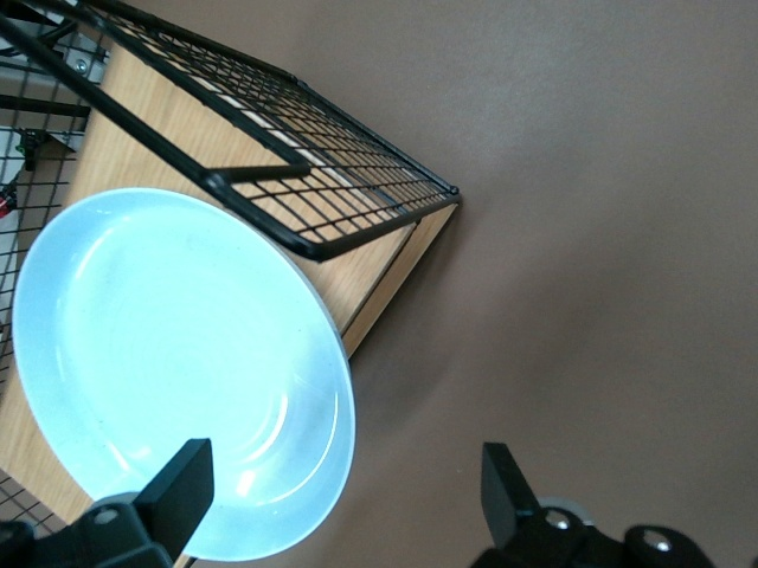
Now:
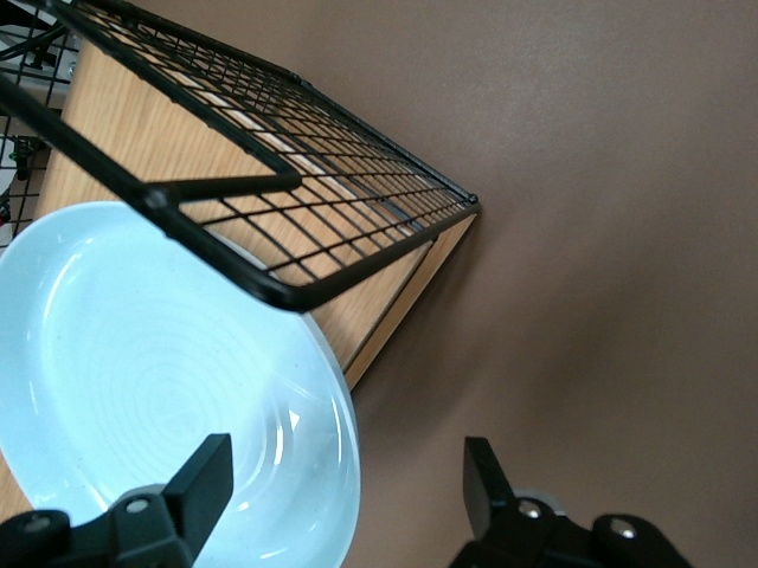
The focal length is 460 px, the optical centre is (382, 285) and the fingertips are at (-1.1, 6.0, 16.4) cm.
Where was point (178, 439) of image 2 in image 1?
[192, 398]
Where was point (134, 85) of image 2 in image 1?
[158, 88]
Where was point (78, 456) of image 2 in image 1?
[100, 418]
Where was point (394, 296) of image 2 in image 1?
[383, 271]
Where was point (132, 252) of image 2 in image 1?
[155, 233]
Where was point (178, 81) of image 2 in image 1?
[203, 86]
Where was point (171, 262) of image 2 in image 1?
[189, 241]
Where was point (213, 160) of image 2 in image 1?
[228, 153]
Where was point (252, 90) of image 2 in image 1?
[259, 92]
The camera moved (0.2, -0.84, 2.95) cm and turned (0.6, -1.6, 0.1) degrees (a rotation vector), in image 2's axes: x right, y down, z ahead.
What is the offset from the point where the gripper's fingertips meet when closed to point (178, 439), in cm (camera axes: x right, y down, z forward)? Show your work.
Same point in image 1: (192, 398)
Lens distortion: small
Without the rotation = (192, 398) rotated by (-0.6, 1.6, -0.1) degrees = (207, 402)
Disparity in y = 402 - 439 = -37 px
Pixels from centre = 402 - 285 = 117 px
Depth = (focal length × move down - pixels from centre × move ahead) / disparity = (460 × (-0.84) - 117 × 2.95) / (-37) = (-386.4 - 345.15) / (-37) = -731.55 / (-37) = 19.8 cm
Right of the camera = (x - centre x) × depth / focal length = (178 - 382) × 19.8 / 460 = -8.8 cm
Down from the camera = (y - centre y) × depth / focal length = (439 - 285) × 19.8 / 460 = 6.6 cm
From the fingertips = (right, down, depth) - fingertips = (-8.8, 6.6, 19.8) - (-1.1, 6.0, 16.4) = (-7.7, 0.6, 3.4) cm
Is that point where the fingertips would close? no
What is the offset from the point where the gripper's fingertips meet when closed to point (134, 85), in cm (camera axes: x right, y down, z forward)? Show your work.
Same point in image 1: (158, 88)
Lens distortion: small
Without the rotation = (158, 88) rotated by (-0.6, 1.6, -0.1) degrees = (174, 97)
Disparity in x = 174 - 134 = 40 px
Pixels from centre = 174 - 382 = -208 px
Depth = (focal length × move right - pixels from centre × move ahead) / disparity = (460 × 0.2 - (-208) × 2.95) / 40 = (92 - (-613.6)) / 40 = 705.6 / 40 = 17.6 cm
Right of the camera ≈ -9.6 cm
Down from the camera ≈ -7.8 cm
From the fingertips = (right, down, depth) - fingertips = (-9.6, -7.8, 17.6) - (-1.1, 6.0, 16.4) = (-8.5, -13.8, 1.2) cm
Is that point where the fingertips would close? no
